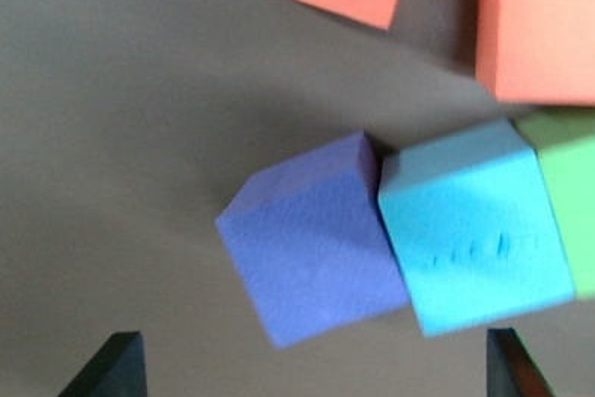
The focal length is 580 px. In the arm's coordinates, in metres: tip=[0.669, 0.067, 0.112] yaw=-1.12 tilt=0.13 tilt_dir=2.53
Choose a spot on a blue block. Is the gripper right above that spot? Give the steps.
Blue block: pixel (463, 199)
Where the gripper would land: (342, 256)
Offset right in the image ~ 0.044 m
Offset up in the image ~ 0.025 m
Image right, in the arm's axes = (cos(yaw), sin(yaw)) = (cos(-1.12), sin(-1.12)) = (0.436, -0.900)
Image up, in the arm's axes = (-sin(yaw), cos(yaw)) = (0.900, 0.436)
Move = offset right * image right + offset up * image up = 0.044 * (0.436, -0.900) + 0.025 * (0.900, 0.436) = (0.042, -0.029) m
New position = tip + move = (0.669, 0.067) + (0.042, -0.029) = (0.711, 0.038) m
Length of the move = sqrt(0.042**2 + (-0.029)**2) = 0.051 m
Lined up (within 0.02 m)? 0.051 >= 0.02, so no
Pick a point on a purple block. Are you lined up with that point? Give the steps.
Purple block: pixel (302, 233)
Where the gripper would land: (342, 256)
Offset right in the image ~ -0.015 m
Offset up in the image ~ 0.010 m
Image right, in the arm's axes = (cos(yaw), sin(yaw)) = (cos(-1.12), sin(-1.12)) = (0.436, -0.900)
Image up, in the arm's axes = (-sin(yaw), cos(yaw)) = (0.900, 0.436)
Move = offset right * image right + offset up * image up = -0.015 * (0.436, -0.900) + 0.010 * (0.900, 0.436) = (0.002, 0.018) m
New position = tip + move = (0.669, 0.067) + (0.002, 0.018) = (0.671, 0.085) m
Length of the move = sqrt(0.002**2 + 0.018**2) = 0.018 m
Lined up (within 0.02 m)? 0.018 < 0.02, so yes
